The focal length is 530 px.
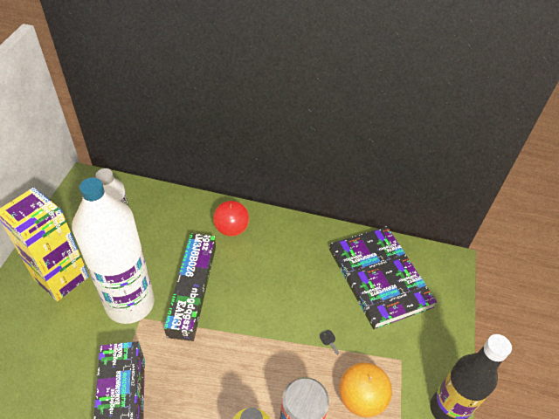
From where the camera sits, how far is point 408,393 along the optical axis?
0.880m

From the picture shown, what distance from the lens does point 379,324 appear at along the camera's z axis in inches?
37.37

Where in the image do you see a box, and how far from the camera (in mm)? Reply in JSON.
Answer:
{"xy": [44, 243], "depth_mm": 855}

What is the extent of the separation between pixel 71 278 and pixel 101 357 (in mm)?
196

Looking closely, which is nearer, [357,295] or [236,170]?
[357,295]

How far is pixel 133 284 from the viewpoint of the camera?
861mm

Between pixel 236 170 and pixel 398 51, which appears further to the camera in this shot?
pixel 236 170

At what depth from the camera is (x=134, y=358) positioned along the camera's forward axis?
825 millimetres

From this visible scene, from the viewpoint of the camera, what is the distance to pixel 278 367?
89.8cm

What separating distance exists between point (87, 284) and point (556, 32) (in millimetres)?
885

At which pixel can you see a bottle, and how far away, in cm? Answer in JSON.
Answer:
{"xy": [470, 381], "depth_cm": 73.8}

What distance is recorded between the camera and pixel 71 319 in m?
0.938

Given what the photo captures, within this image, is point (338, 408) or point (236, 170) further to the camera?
point (236, 170)

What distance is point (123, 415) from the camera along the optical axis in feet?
2.520

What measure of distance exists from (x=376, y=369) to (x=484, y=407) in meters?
0.967

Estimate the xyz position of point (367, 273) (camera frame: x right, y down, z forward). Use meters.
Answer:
(0.165, 0.121, 1.004)

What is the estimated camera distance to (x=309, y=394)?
0.747m

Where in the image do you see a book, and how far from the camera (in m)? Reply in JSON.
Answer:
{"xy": [382, 277], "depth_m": 1.001}

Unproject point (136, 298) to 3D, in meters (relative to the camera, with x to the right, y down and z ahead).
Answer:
(-0.239, 0.148, 0.892)

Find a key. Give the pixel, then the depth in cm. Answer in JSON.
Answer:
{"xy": [328, 340], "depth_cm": 93.1}

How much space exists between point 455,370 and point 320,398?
197mm
